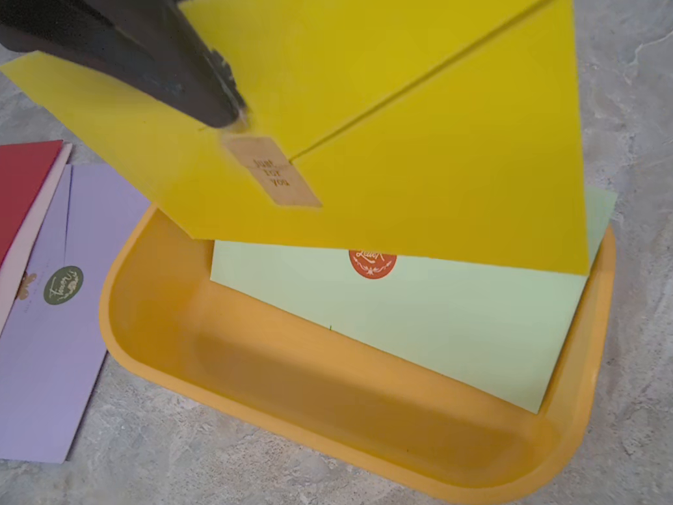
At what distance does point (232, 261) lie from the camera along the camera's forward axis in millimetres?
295

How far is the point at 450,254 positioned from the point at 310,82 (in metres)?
0.09

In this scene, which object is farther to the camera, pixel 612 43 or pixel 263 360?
pixel 612 43

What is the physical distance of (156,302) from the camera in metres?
0.28

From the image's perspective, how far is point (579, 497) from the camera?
7.71 inches

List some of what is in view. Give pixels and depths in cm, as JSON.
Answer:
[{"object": "light green envelope", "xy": [425, 325], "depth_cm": 24.1}, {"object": "mustard-yellow storage box", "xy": [324, 444], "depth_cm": 18.8}, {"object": "yellow envelope", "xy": [425, 121], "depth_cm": 13.6}]

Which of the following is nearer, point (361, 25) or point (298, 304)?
point (361, 25)

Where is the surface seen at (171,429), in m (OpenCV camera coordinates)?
(-0.096, 0.098, 0.264)

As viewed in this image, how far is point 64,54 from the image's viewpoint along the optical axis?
0.13 meters

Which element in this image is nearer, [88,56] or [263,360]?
[88,56]

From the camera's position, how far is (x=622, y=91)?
32.0cm

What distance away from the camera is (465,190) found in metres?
0.15

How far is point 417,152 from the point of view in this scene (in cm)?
14.7

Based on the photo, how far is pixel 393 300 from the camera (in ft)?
0.81

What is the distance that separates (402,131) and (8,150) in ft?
1.39

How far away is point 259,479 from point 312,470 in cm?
3.0

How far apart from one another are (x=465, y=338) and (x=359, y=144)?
128 millimetres

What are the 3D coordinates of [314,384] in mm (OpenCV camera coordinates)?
(-12, 74, 257)
